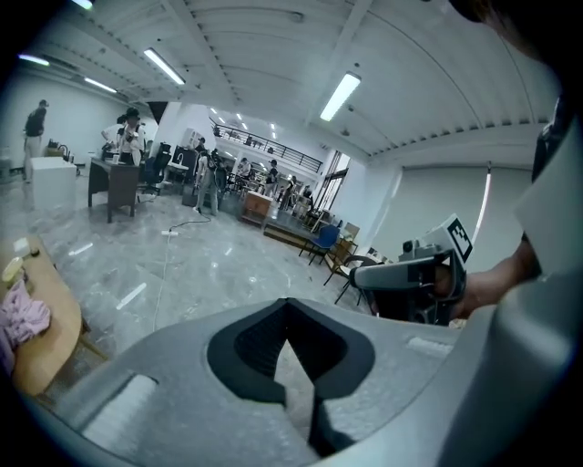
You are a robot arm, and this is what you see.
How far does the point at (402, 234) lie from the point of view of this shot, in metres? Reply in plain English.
Somewhere near 2.01 m.
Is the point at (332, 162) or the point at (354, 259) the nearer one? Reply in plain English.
The nearer one is the point at (354, 259).
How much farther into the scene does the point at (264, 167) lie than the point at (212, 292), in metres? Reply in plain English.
The point at (264, 167) is 3.27 m farther back.
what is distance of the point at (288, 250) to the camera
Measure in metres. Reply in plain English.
About 2.79 m from the camera.
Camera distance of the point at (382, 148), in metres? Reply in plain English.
Around 2.54 m.
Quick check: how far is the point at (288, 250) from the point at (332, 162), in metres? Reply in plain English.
Straight line: 3.58 m.
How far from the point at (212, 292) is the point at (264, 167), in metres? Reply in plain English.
Best guess: 4.28 m.
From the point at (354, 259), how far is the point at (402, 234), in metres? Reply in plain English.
Roughly 1.01 m in a straight line.
